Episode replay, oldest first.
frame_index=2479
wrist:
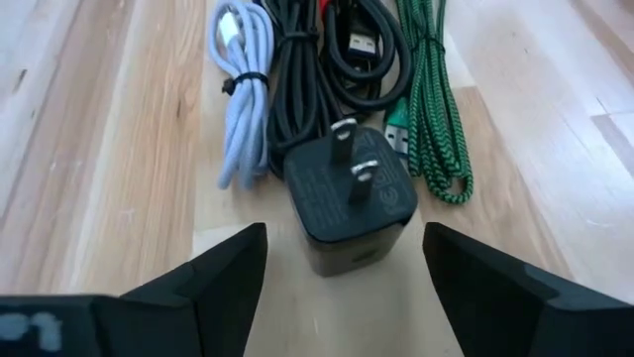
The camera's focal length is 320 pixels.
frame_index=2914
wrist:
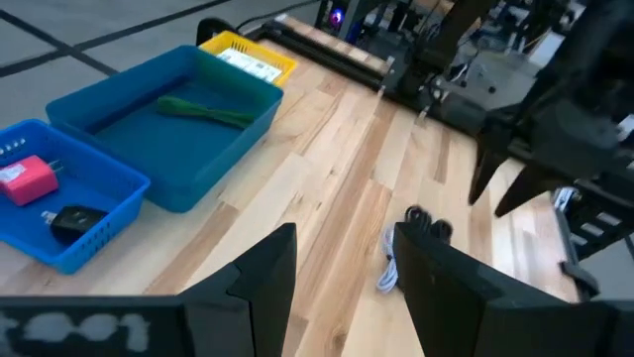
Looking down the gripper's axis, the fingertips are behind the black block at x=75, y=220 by 0.175 meters.
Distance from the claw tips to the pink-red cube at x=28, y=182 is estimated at 0.364 meters.
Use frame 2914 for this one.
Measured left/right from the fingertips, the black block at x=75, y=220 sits 0.243 meters to the left.
